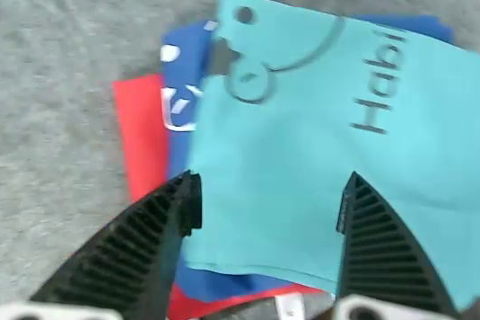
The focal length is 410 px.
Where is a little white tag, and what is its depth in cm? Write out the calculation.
Pixel: (289, 303)
Opposite edges: (277, 310), (303, 306)
Size in the image = sqrt((303 - 277)**2 + (310 - 306)**2) = 26 px
Physical size ~ 1.6 cm
Depth = focal length * physical size / size in the image = 410 * 1.6 / 26 = 25.2 cm
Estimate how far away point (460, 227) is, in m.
0.21
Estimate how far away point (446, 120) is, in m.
0.22
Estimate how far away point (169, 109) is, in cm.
23.0
